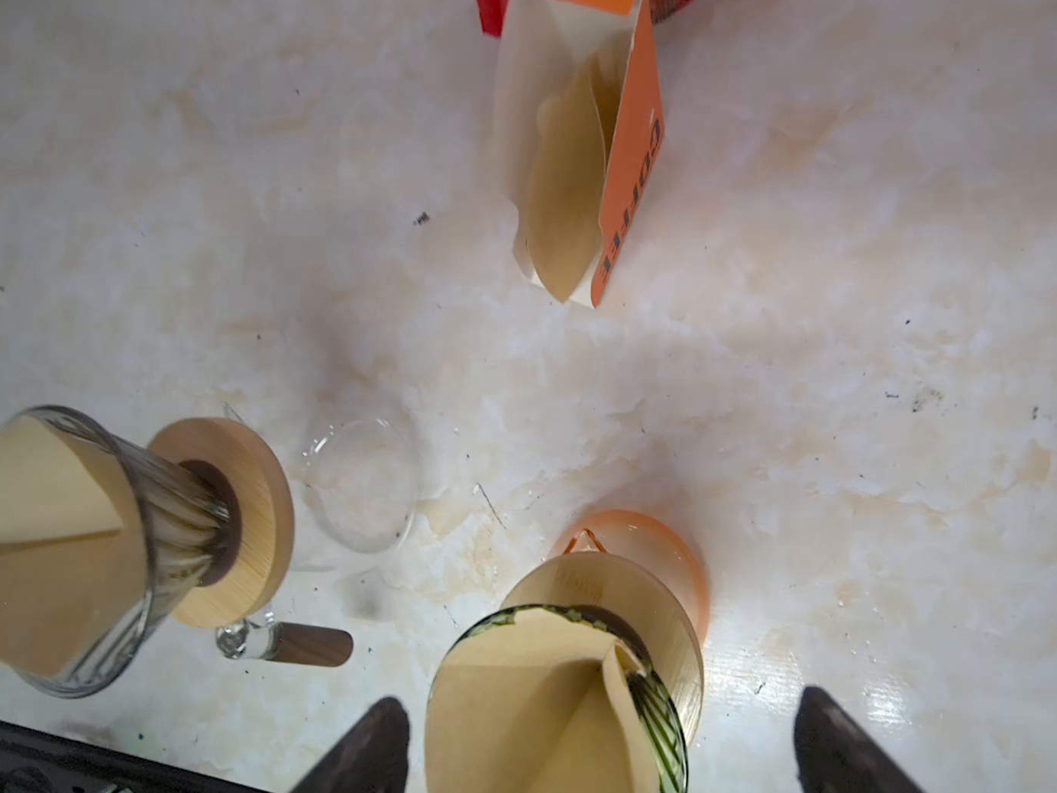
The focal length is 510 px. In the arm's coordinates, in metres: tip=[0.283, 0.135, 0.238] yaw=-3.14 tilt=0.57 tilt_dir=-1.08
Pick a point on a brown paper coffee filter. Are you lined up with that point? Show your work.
Brown paper coffee filter: pixel (545, 746)
Where the gripper would land: (703, 527)
Offset right in the picture ≈ -0.056 m
Offset up in the picture ≈ -0.073 m
Picture right, in the arm's axes = (cos(yaw), sin(yaw)) = (cos(-3.14), sin(-3.14)) = (-1.000, -0.002)
Picture up, in the arm's axes = (-sin(yaw), cos(yaw)) = (0.002, -1.000)
Move = offset right · picture right + offset up · picture up = -0.056 · (-1.000, -0.002) + (-0.073) · (0.002, -1.000) = (0.056, 0.073) m
Target = tip + move = (0.283, 0.135) + (0.056, 0.073) = (0.339, 0.208) m
Length of the move = √(0.056² + 0.073²) = 0.092 m
Lined up (within 0.02 m)? 0.092 ≥ 0.02, so no
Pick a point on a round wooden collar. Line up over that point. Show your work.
Round wooden collar: pixel (601, 582)
Where the gripper would land: (703, 527)
Offset right in the picture ≈ -0.036 m
Offset up in the picture ≈ -0.010 m
Picture right, in the arm's axes = (cos(yaw), sin(yaw)) = (cos(-3.14), sin(-3.14)) = (-1.000, -0.002)
Picture up, in the arm's axes = (-sin(yaw), cos(yaw)) = (0.002, -1.000)
Move = offset right · picture right + offset up · picture up = -0.036 · (-1.000, -0.002) + (-0.010) · (0.002, -1.000) = (0.036, 0.010) m
Target = tip + move = (0.283, 0.135) + (0.036, 0.010) = (0.319, 0.145) m
Length of the move = √(0.036² + 0.010²) = 0.037 m
Already lined up (within 0.02 m)? 0.037 ≥ 0.02, so no
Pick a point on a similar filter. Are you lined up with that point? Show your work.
Similar filter: pixel (21, 531)
Where the gripper would land: (703, 527)
Offset right in the picture ≈ -0.279 m
Offset up in the picture ≈ 0.011 m
Picture right, in the arm's axes = (cos(yaw), sin(yaw)) = (cos(-3.14), sin(-3.14)) = (-1.000, -0.002)
Picture up, in the arm's axes = (-sin(yaw), cos(yaw)) = (0.002, -1.000)
Move = offset right · picture right + offset up · picture up = -0.279 · (-1.000, -0.002) + 0.011 · (0.002, -1.000) = (0.279, -0.010) m
Target = tip + move = (0.283, 0.135) + (0.279, -0.010) = (0.562, 0.125) m
Length of the move = √(0.279² + (-0.010)²) = 0.279 m
Lined up (within 0.02 m)? 0.279 ≥ 0.02, so no
